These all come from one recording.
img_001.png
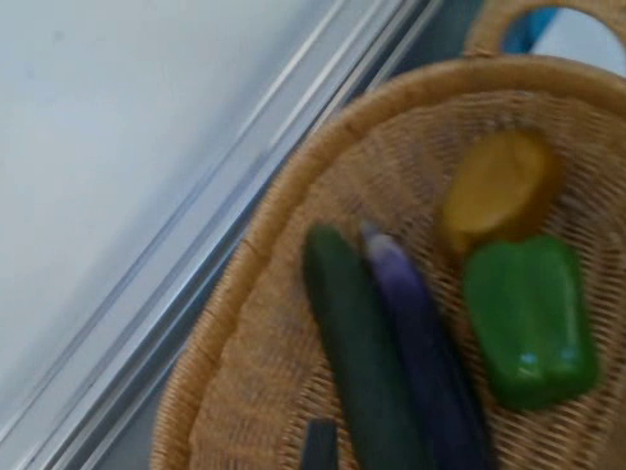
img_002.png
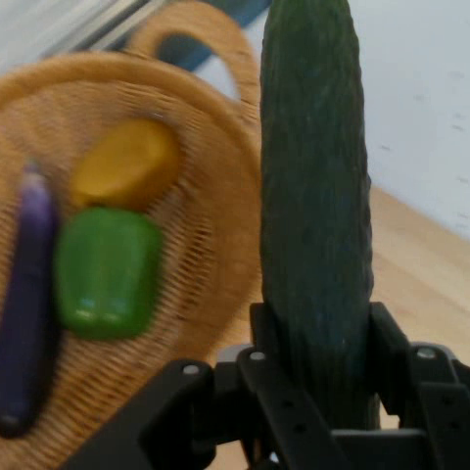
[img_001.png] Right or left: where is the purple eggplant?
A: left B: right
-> B
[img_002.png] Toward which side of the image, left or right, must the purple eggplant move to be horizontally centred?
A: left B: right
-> B
